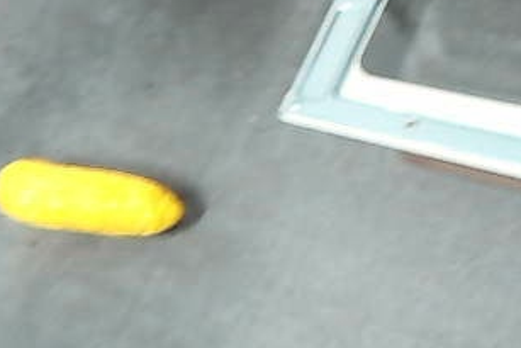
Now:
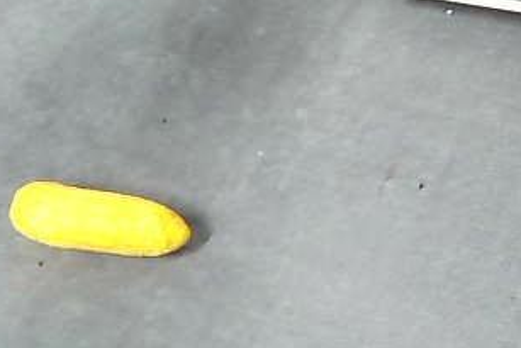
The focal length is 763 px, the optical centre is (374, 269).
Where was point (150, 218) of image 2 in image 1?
[139, 196]
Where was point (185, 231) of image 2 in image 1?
[178, 208]
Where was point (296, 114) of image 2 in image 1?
[289, 73]
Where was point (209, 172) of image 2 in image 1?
[201, 141]
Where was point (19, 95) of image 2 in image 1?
out of view
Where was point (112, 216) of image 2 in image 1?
[100, 196]
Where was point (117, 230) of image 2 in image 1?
[106, 211]
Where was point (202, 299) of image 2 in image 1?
[200, 280]
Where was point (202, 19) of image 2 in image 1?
out of view
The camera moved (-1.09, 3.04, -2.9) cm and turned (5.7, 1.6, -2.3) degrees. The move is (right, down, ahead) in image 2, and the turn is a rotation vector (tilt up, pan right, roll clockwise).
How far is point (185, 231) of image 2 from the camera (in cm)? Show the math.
Match in image 1: (178, 208)
Lens distortion: small
Without the rotation = (178, 208) rotated by (-5.7, -1.6, 2.3) degrees = (157, 276)
Shift in y = 276 - 231 = 45 px
Pixels from centre = 276 - 269 = 7 px
Depth = (focal length * move down - pixels from centre * move ahead) / shift = (763 * 3.04 - 7 * (-2.9)) / 45 = (2319.52 - (-20.3)) / 45 = 2339.82 / 45 = 52.0 cm
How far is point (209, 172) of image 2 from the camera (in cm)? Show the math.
Match in image 1: (201, 141)
Lens distortion: small
Without the rotation = (201, 141) rotated by (-5.7, -1.6, 2.3) degrees = (184, 210)
Shift in y = 210 - 172 = 38 px
Pixels from centre = 210 - 269 = -59 px
Depth = (focal length * move down - pixels from centre * move ahead) / shift = (763 * 3.04 - (-59) * (-2.9)) / 38 = (2319.52 - 171.1) / 38 = 2148.42 / 38 = 56.5 cm
